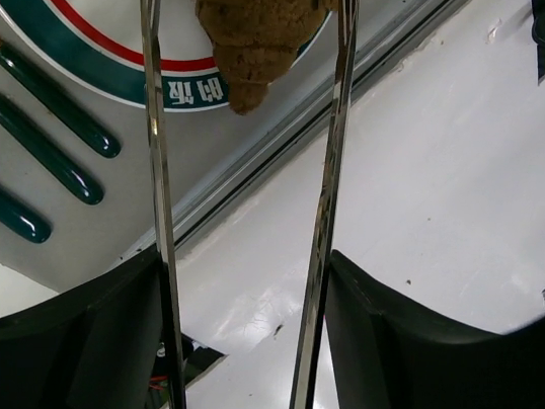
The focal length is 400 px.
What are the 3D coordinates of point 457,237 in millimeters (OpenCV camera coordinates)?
(213, 38, 462)

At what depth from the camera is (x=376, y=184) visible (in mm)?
364

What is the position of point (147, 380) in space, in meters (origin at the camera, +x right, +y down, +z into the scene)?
(-0.038, 0.053, 0.119)

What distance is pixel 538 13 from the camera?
13.42 inches

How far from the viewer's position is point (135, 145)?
0.251 metres

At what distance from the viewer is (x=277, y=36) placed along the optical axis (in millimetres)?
205

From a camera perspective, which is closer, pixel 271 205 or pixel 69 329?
pixel 69 329

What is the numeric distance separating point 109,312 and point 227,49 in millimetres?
161

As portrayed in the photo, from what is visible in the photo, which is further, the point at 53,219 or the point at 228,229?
the point at 228,229

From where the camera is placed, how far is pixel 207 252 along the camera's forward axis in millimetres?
319

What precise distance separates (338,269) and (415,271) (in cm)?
37.7

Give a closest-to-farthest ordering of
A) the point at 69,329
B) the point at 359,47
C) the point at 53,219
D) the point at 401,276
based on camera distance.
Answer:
the point at 69,329
the point at 53,219
the point at 359,47
the point at 401,276

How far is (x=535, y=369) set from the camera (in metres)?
0.036

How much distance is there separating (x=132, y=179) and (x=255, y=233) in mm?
114

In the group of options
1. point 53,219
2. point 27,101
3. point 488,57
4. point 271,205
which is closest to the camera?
point 27,101

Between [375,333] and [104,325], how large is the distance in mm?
58

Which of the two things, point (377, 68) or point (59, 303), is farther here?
point (377, 68)

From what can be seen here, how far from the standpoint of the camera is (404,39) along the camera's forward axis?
0.307 meters

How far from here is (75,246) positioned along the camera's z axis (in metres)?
0.265

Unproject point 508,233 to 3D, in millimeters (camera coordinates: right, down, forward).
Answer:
(296, 36, 504)

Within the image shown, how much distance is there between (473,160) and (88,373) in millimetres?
413

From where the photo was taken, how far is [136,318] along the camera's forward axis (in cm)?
10.8

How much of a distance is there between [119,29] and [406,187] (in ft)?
0.928
